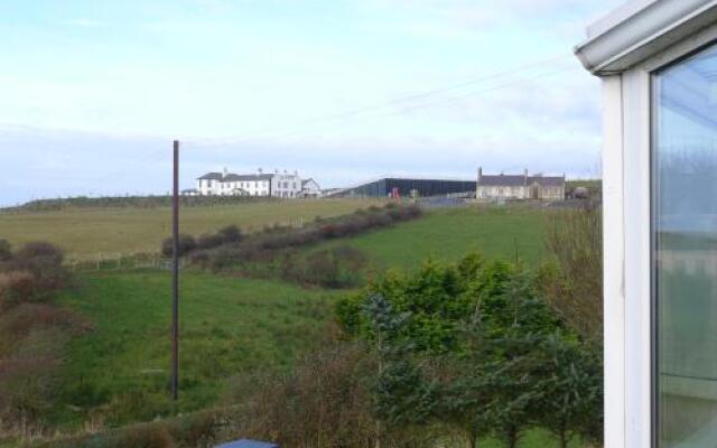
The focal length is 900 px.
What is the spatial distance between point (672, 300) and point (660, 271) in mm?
53

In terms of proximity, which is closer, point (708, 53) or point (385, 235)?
point (708, 53)

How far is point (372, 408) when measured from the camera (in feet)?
30.1

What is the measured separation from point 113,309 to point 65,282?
5.00 feet

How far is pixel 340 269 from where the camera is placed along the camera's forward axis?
30.1 meters

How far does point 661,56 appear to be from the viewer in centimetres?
152

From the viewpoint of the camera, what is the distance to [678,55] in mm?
1498

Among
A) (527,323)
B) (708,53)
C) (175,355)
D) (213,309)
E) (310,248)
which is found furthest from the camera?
(310,248)

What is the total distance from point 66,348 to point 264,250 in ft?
35.6

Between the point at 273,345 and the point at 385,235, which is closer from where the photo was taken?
the point at 273,345

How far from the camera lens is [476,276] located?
16562mm

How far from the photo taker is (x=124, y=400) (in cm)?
2023

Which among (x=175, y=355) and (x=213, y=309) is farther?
(x=213, y=309)

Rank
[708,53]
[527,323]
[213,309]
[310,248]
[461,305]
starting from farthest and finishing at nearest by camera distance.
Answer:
[310,248] > [213,309] > [461,305] > [527,323] > [708,53]

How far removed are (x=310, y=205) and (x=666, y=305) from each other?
38213mm

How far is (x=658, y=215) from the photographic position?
1.56 metres

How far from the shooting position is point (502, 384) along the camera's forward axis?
7684mm

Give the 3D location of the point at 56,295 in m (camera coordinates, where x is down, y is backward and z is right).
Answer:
(1.94, -24.55, -8.23)

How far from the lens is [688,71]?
151 centimetres

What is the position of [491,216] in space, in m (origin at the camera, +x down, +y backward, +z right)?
(-0.28, -35.00, 5.16)

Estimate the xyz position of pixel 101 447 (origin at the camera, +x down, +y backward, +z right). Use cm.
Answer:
(364, -1468, -419)

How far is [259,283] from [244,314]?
129 inches

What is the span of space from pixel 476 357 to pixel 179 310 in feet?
64.4
